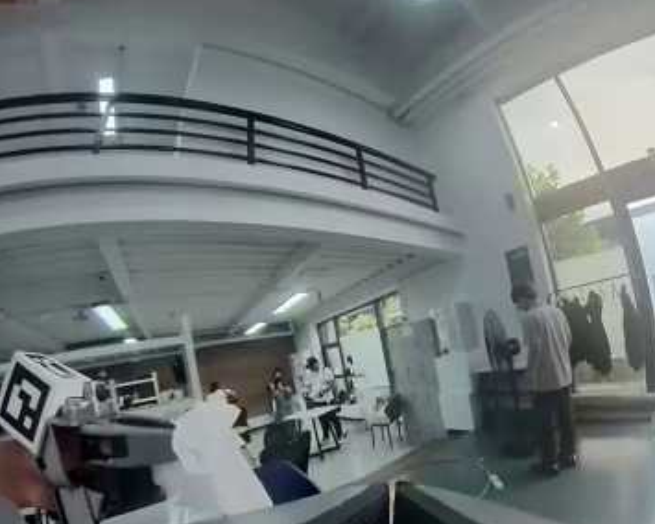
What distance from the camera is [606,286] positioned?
2051 millimetres

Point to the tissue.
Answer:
[214, 460]

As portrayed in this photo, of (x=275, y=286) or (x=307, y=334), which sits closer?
(x=275, y=286)

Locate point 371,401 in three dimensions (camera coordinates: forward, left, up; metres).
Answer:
(4.834, -0.785, -2.656)

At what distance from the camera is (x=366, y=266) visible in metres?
4.437

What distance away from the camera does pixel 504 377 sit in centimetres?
262.1

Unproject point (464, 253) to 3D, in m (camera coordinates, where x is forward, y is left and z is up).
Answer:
(3.584, -1.849, 0.185)

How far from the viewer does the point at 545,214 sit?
287.4cm

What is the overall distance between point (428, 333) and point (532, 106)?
3518mm

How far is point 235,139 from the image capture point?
2743mm

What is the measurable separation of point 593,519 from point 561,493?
0.364 m

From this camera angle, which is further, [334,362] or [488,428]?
[334,362]

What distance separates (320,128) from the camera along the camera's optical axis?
11.362 ft

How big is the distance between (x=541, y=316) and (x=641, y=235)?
188.4cm

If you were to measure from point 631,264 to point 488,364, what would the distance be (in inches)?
85.04

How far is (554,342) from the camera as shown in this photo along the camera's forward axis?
1587mm

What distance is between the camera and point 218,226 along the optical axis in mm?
2213

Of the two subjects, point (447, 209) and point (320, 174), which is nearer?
point (320, 174)
